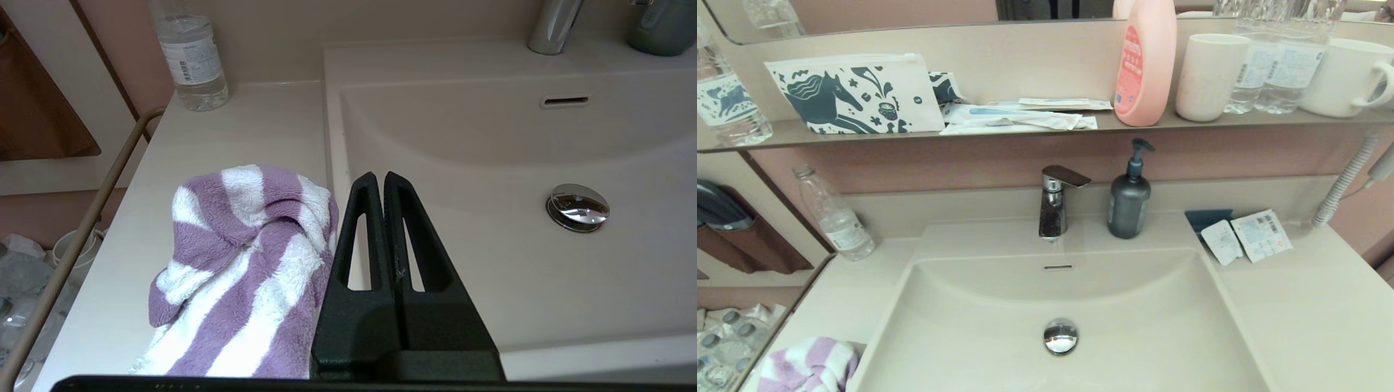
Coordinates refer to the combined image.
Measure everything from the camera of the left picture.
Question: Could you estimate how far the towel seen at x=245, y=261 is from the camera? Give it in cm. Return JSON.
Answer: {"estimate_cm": 24.3}

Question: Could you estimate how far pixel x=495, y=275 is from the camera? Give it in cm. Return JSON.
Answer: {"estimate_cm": 36.1}

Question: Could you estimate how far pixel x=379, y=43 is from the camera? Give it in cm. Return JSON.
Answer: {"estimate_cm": 49.5}

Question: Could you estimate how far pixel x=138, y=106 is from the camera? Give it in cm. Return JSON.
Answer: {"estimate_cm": 54.0}

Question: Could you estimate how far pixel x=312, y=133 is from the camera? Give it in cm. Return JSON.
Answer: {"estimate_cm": 44.4}

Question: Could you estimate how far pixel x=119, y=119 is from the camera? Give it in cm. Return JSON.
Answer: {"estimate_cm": 54.4}

